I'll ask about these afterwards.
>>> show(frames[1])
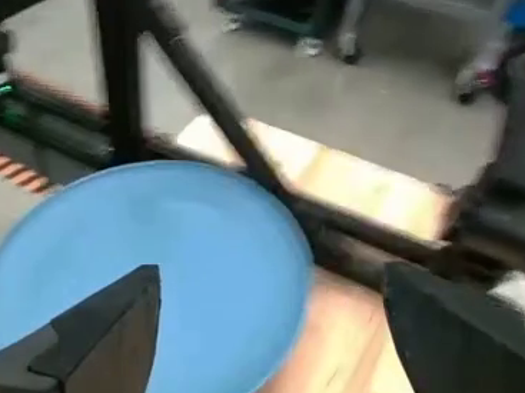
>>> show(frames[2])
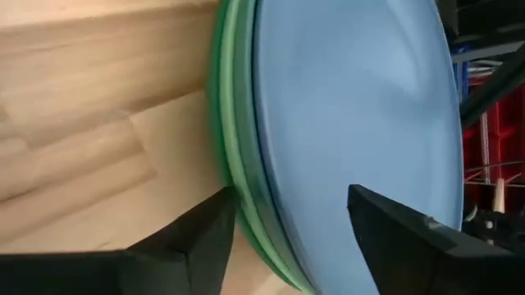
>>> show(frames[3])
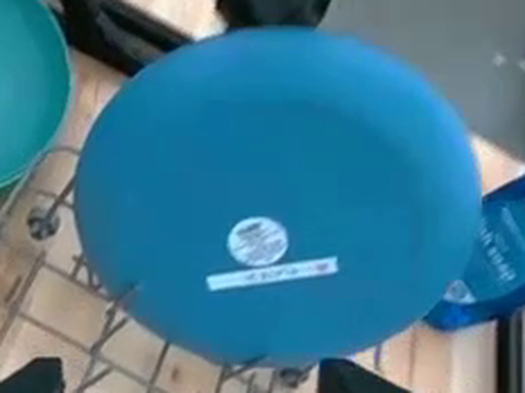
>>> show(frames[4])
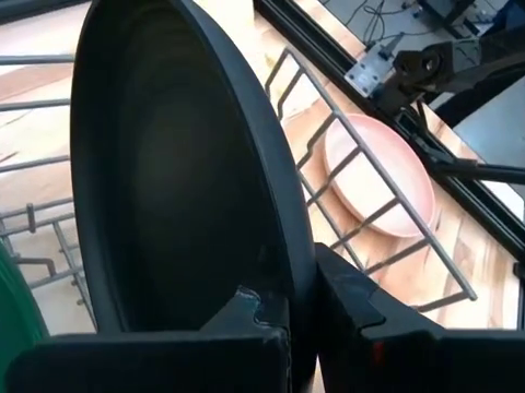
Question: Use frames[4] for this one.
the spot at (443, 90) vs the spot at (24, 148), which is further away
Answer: The spot at (443, 90)

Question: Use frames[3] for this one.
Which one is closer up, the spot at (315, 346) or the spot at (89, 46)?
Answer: The spot at (315, 346)

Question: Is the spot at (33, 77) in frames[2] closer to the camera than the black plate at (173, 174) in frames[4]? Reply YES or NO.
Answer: YES

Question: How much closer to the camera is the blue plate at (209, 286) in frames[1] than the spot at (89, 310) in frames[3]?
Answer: 0.17 m

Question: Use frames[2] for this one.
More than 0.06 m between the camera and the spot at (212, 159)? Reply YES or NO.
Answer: YES

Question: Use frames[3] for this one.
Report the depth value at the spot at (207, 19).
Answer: 0.81 m

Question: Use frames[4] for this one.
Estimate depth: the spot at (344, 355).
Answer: 0.07 m

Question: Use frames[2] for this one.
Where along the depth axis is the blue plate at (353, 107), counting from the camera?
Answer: 0.19 m

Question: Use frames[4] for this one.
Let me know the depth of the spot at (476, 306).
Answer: 0.52 m

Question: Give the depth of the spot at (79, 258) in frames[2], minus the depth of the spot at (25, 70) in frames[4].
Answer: -0.32 m

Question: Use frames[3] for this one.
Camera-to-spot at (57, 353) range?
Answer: 0.53 m

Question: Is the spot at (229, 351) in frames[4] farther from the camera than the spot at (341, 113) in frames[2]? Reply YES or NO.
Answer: NO

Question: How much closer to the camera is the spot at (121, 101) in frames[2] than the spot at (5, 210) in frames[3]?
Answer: 0.46 m

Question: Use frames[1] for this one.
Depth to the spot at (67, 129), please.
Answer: 0.56 m

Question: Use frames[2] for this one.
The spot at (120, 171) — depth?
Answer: 0.11 m

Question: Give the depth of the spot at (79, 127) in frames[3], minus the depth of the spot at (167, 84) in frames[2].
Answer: 0.52 m

